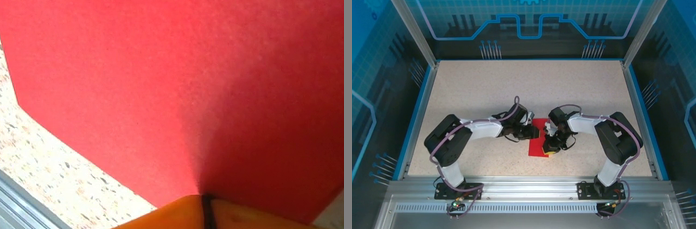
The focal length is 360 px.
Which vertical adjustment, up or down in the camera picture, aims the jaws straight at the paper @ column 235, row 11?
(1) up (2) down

1

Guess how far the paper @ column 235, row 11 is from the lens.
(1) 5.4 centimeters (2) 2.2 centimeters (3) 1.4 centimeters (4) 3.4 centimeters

1

